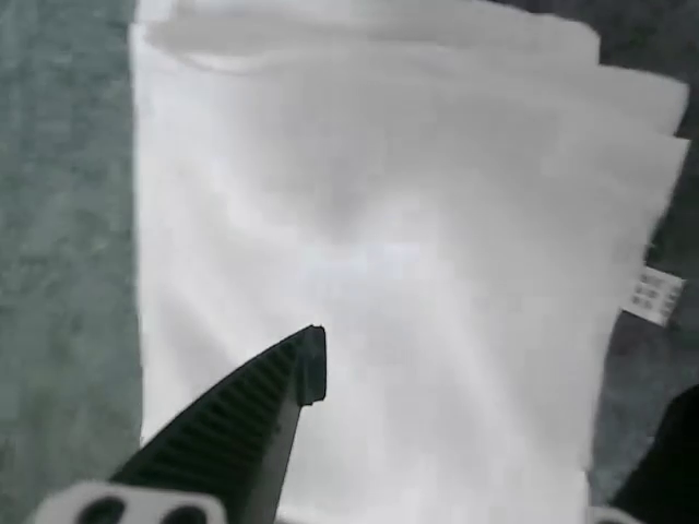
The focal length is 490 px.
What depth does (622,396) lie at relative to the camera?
161 mm

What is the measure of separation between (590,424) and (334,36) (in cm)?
15.0

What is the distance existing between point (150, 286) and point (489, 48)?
5.53 inches

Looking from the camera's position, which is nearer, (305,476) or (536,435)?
(536,435)

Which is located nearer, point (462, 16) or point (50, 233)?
point (462, 16)

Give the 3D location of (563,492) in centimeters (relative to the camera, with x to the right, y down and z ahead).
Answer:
(7.1, 8.1, 17.3)

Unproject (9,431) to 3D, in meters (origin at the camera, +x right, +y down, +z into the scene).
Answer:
(-0.152, 0.073, 0.212)

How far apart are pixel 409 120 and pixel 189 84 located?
7.3cm

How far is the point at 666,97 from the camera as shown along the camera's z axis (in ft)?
0.454

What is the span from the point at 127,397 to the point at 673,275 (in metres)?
0.199

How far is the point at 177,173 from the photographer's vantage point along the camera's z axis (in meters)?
0.169

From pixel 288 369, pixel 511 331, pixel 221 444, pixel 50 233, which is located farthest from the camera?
pixel 50 233

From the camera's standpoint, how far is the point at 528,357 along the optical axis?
0.163 metres

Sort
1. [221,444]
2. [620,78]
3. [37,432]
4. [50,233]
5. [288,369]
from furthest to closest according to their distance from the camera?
[37,432], [50,233], [620,78], [288,369], [221,444]

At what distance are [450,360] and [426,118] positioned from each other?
0.080 m

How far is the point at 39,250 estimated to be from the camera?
186mm

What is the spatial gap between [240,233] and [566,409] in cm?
12.5

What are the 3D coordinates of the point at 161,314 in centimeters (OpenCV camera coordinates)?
(-7.4, 1.9, 18.4)

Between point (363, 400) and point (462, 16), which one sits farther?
point (363, 400)

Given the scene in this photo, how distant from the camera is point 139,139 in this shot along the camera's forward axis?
16.9 centimetres

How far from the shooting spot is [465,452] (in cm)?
17.6

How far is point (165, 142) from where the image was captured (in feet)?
0.549

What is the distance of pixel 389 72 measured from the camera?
0.150 m
